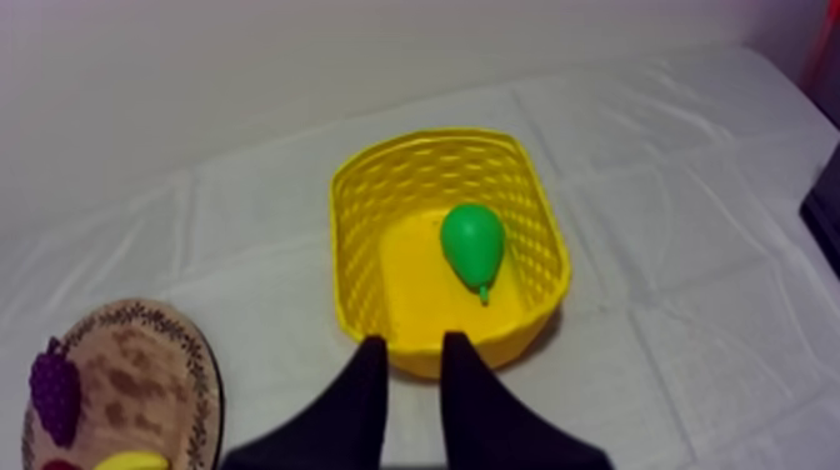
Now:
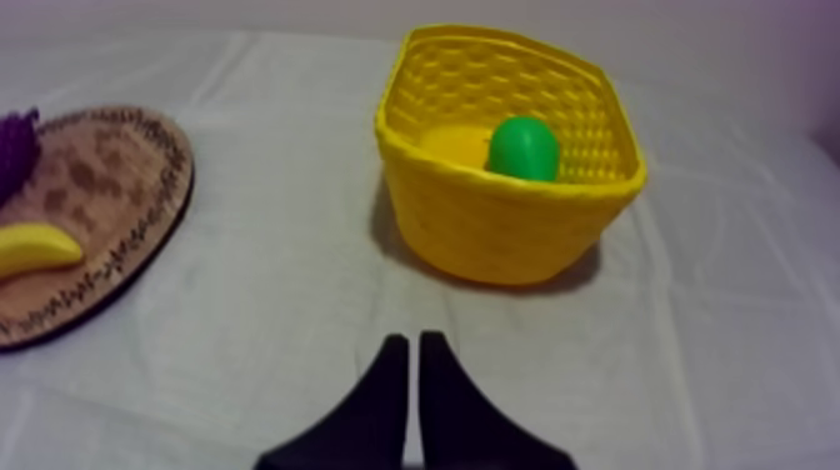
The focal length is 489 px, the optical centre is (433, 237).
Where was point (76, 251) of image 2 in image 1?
[162, 464]
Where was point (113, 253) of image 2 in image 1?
[189, 451]
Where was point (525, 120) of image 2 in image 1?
[463, 209]
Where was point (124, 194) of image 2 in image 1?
[167, 391]
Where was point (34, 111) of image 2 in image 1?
[52, 341]
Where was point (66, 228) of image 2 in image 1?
[138, 437]
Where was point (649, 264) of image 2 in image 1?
[605, 294]
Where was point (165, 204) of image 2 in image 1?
[206, 396]
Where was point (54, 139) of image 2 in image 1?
[80, 351]
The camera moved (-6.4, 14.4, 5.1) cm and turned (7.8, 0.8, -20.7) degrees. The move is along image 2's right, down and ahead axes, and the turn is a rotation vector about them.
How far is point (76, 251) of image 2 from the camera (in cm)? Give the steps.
Match in image 1: (162, 464)
Lens distortion: too large to triangulate
Depth ≈ 28.8 cm
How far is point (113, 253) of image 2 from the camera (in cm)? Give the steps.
Match in image 1: (189, 451)
Lens distortion: too large to triangulate
Depth ≈ 30.4 cm
